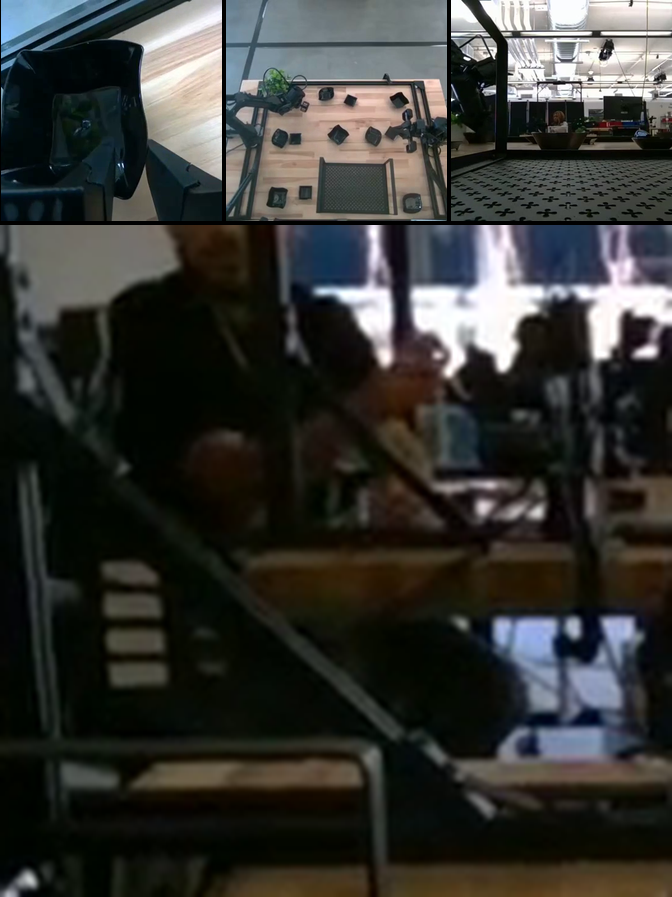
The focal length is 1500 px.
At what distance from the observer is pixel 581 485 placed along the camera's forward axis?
1.767m

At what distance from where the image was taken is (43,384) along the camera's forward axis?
80.1cm

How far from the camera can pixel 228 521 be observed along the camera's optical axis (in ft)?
6.460

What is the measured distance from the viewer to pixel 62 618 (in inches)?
32.74

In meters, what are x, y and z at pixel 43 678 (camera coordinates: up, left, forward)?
(-0.060, 0.138, 0.814)

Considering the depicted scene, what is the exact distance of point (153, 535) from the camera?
31.73 inches

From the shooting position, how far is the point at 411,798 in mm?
785

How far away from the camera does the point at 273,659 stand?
796mm

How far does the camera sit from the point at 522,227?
4384mm

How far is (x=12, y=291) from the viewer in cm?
78.3
